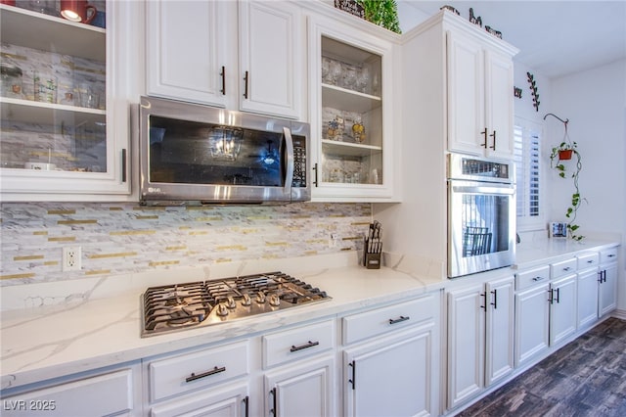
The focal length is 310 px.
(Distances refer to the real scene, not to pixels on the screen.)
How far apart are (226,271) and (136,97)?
38.4 inches

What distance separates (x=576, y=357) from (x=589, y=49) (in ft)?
10.3

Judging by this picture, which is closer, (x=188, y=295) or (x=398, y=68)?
(x=188, y=295)

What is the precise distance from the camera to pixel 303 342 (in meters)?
1.30

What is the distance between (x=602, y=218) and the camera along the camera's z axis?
11.9ft

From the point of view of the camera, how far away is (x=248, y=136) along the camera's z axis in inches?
58.4

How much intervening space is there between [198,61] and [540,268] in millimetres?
2722

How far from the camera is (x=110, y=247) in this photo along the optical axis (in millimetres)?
1485

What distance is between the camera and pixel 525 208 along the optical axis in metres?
3.65

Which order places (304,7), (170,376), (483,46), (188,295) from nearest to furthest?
(170,376), (188,295), (304,7), (483,46)

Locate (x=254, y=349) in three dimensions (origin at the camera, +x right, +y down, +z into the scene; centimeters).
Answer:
(-22, 55, 120)

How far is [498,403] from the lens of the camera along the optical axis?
206 centimetres

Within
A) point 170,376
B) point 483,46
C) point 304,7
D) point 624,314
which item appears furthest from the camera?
point 624,314

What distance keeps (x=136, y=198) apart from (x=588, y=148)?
477cm

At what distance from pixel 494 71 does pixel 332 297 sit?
185 cm

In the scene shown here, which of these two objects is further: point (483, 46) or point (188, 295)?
point (483, 46)

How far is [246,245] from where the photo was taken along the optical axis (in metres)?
1.84

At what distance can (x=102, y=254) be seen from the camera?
4.83 ft

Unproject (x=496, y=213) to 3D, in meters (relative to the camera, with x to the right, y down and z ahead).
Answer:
(1.24, 0.04, 2.10)

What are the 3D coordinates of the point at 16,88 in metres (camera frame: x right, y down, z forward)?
(-1.13, -0.46, 1.19)

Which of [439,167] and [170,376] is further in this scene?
[439,167]

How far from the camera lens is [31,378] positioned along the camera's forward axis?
85 centimetres

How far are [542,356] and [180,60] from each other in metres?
3.34
